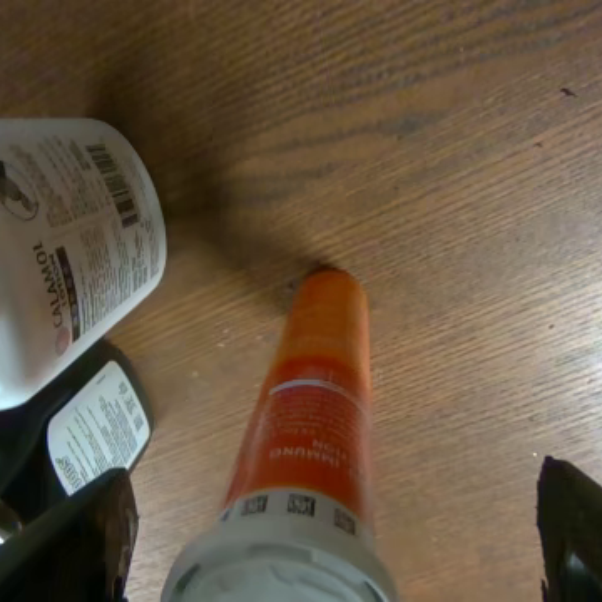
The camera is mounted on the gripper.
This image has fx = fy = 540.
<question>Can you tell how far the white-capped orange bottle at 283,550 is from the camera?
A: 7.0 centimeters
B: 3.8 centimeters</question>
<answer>A</answer>
